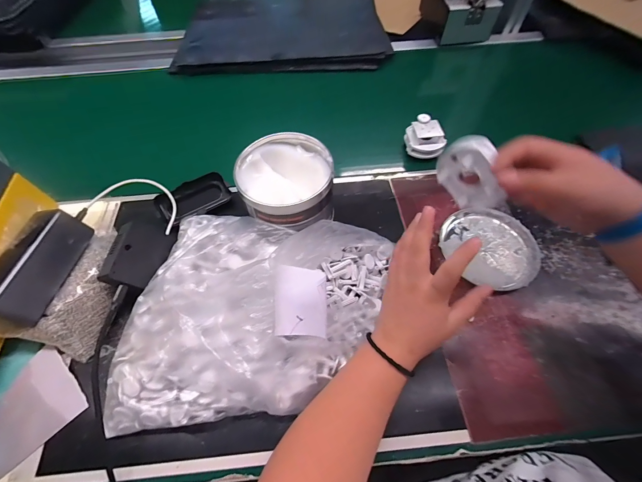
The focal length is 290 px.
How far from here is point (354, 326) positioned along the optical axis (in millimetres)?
345

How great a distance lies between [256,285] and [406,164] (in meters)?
0.370

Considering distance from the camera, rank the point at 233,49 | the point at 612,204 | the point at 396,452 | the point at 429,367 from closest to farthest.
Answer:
the point at 612,204, the point at 396,452, the point at 429,367, the point at 233,49

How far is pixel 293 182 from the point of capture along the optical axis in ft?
1.386

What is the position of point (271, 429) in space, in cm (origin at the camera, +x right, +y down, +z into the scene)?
(-5.3, 20.3, 31.1)

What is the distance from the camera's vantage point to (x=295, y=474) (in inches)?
9.66

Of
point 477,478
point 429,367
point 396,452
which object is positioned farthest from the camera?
point 429,367

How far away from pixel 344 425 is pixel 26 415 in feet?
1.179

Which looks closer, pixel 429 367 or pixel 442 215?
pixel 429 367

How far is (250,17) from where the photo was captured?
0.760 meters

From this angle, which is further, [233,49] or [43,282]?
[233,49]

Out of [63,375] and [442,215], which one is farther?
[442,215]

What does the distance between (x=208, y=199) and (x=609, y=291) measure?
58.7 centimetres

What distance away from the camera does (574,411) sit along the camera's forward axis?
31.0 cm

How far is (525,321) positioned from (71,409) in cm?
54.6

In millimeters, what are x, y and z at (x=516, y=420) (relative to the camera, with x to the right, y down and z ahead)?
(211, 194, 312)

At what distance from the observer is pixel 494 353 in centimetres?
34.5

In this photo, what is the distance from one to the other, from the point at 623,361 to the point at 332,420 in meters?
0.347

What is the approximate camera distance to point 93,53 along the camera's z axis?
777mm

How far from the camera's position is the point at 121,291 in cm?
33.9

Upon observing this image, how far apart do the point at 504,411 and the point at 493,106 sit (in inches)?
34.80

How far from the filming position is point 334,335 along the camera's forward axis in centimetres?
35.0

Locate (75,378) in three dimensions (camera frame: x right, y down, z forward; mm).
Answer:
(-289, 162, 341)
